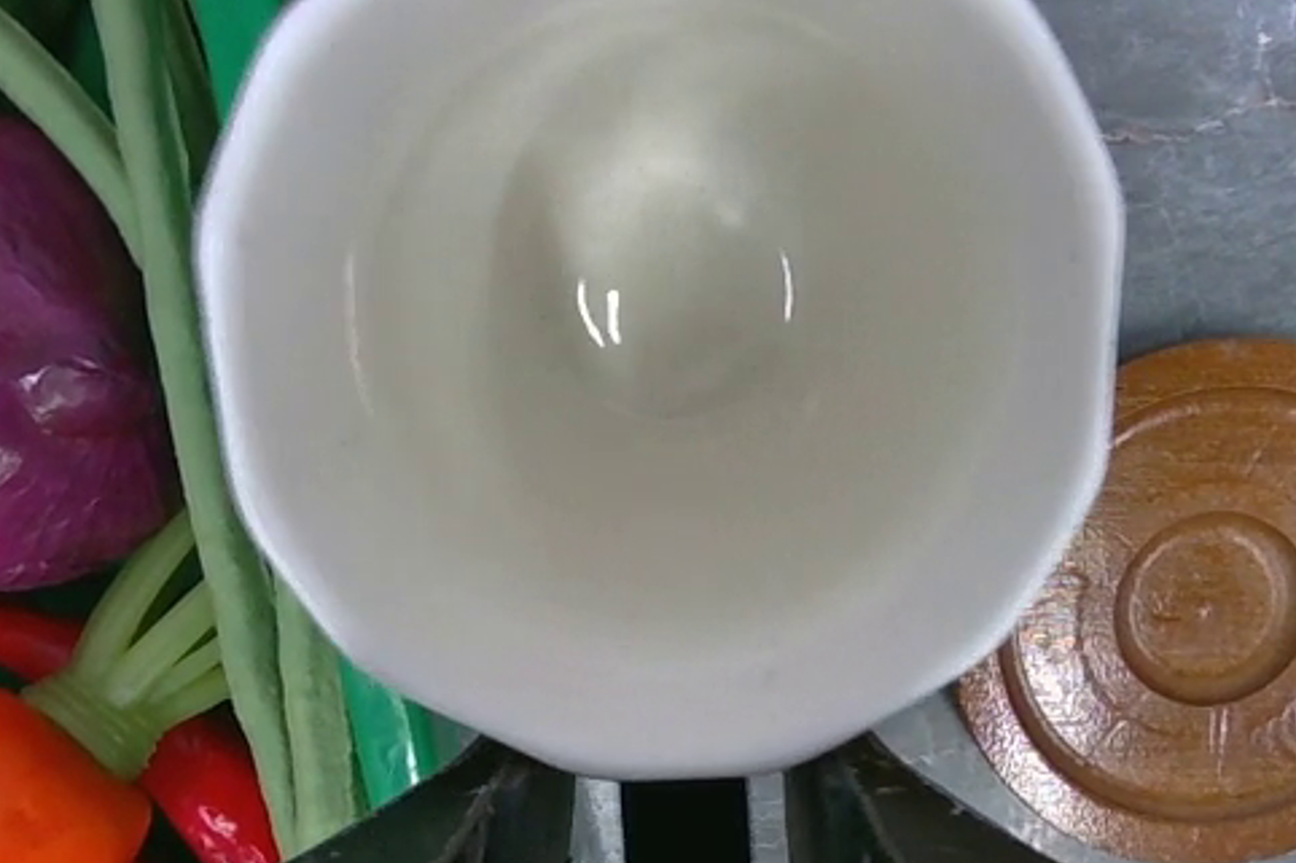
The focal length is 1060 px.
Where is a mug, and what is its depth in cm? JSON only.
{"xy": [660, 262], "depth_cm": 11.6}
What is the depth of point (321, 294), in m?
0.095
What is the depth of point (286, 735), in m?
0.169
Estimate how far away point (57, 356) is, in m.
0.154
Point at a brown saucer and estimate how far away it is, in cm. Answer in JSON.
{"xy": [1246, 654], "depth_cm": 21.7}
